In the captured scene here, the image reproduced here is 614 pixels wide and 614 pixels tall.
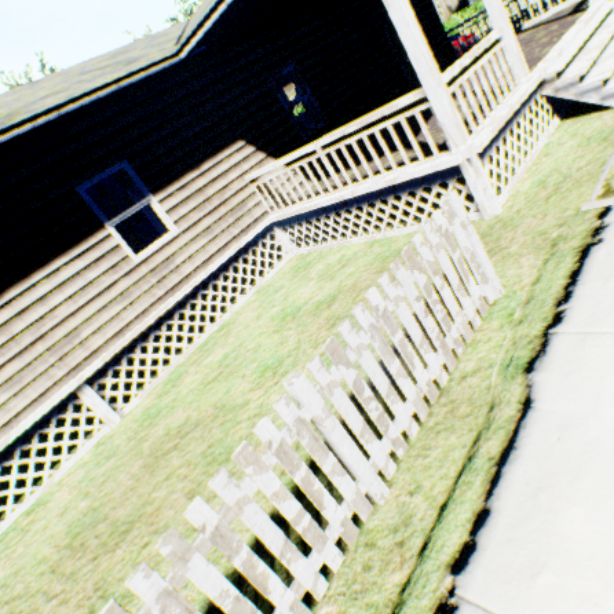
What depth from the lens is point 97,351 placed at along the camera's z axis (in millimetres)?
7643

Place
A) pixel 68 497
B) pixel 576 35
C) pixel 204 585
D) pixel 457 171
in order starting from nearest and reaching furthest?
pixel 204 585 → pixel 457 171 → pixel 68 497 → pixel 576 35

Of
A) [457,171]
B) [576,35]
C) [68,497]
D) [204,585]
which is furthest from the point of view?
[576,35]

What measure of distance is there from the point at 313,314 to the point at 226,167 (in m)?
4.14

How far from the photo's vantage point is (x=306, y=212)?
8889 millimetres

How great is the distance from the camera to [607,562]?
2.33 meters

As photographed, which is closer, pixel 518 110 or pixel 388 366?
pixel 388 366

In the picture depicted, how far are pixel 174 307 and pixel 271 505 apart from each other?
17.1 ft

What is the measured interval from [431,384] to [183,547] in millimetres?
2330

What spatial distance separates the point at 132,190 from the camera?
13.2m

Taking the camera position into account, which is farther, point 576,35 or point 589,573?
point 576,35

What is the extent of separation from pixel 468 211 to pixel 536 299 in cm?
306

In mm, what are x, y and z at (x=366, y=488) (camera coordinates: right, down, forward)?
(463, 1357, 3458)

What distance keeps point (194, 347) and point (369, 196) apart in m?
4.42

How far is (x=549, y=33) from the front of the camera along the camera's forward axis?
32.1 ft

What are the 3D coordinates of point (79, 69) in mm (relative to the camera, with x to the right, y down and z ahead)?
(-5558, -5844, 10517)

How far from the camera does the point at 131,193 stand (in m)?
13.5

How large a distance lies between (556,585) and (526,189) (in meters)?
5.49

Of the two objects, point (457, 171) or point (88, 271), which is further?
point (88, 271)

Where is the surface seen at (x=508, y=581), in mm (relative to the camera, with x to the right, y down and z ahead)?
(1120, 1503, 2530)

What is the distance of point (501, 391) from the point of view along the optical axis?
11.7 ft

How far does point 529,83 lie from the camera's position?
684cm

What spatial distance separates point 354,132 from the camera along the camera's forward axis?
11.4 m
